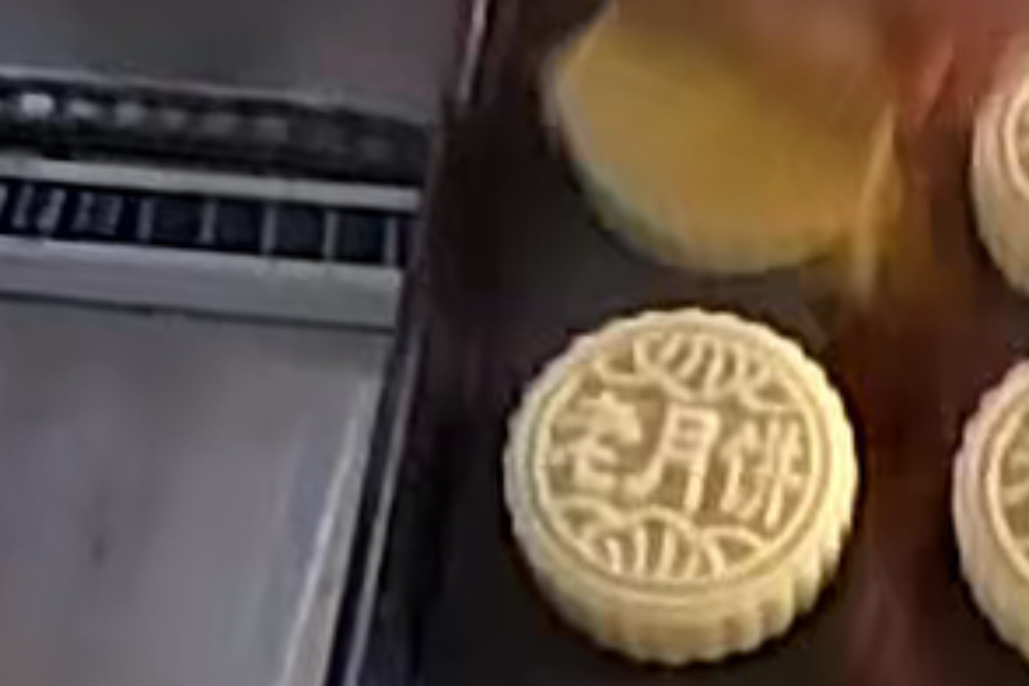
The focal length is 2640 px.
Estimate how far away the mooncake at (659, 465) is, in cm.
55.6
